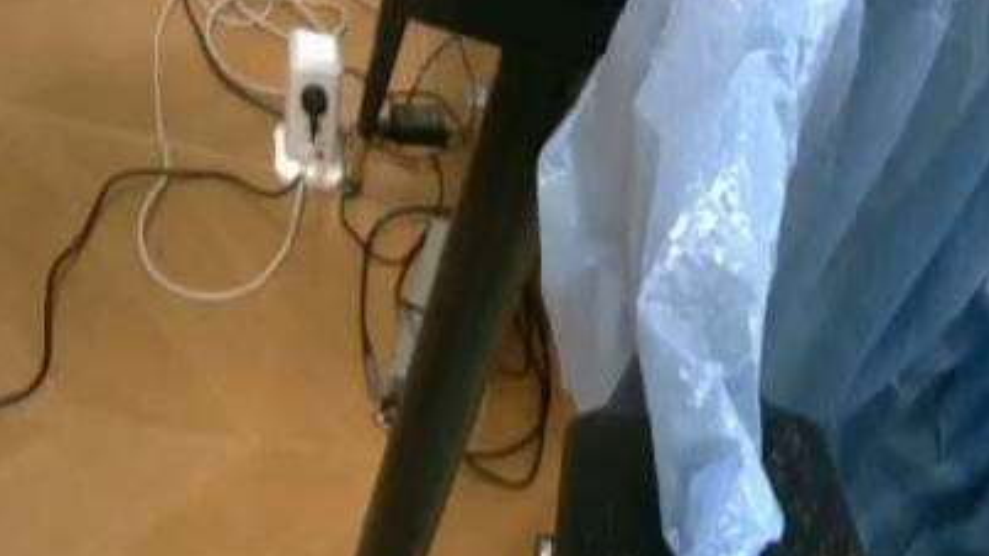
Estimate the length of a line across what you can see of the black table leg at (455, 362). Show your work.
Physical size: about 4.2 cm
Opposite edges: (416, 351), (489, 373)
Apparent size = sqrt((489 - 416)^2 + (373 - 351)^2) = 76 px
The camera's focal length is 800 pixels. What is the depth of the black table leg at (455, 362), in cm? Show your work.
Depth = focal length * physical size / apparent size = 800 * 4.2 / 76 = 44.2 cm
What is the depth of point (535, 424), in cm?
116.1
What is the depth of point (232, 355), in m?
1.039
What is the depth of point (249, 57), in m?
1.312
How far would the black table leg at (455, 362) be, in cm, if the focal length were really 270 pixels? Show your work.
Depth = focal length * physical size / apparent size = 270 * 4.2 / 76 = 14.9 cm
